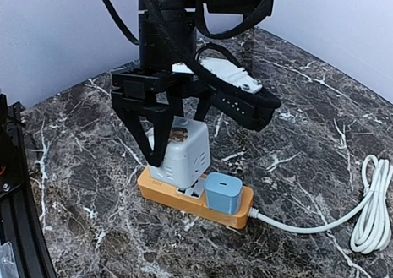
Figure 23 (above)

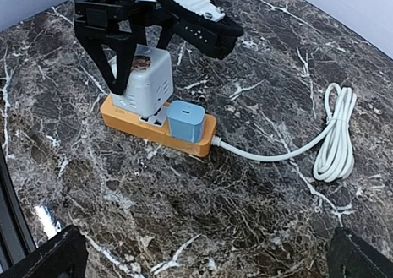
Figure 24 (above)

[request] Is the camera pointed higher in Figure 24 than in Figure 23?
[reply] No.
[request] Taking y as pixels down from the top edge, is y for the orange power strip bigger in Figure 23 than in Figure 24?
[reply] Yes.
